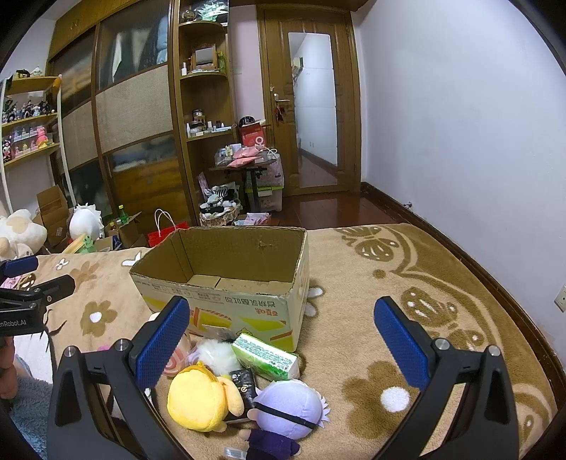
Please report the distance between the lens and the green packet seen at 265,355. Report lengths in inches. 8.2
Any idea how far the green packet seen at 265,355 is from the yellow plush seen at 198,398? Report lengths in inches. 3.4
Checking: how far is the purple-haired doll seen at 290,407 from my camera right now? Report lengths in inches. 6.2
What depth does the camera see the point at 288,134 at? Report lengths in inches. 72.4
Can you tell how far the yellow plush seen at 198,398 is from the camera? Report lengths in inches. 6.0
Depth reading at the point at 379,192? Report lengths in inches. 73.8
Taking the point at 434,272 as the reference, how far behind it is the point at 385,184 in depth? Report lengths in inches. 55.5
